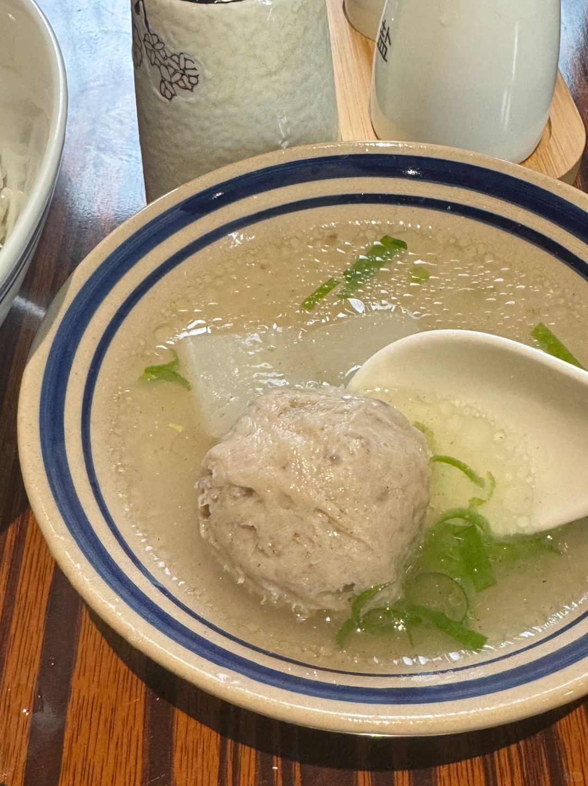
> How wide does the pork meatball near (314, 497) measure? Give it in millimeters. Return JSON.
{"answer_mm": 52}
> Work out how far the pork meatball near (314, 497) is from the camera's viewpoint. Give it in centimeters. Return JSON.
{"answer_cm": 24.3}
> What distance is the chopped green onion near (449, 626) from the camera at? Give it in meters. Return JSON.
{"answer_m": 0.246}
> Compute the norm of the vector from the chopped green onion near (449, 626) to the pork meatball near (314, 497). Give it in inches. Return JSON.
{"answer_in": 1.6}
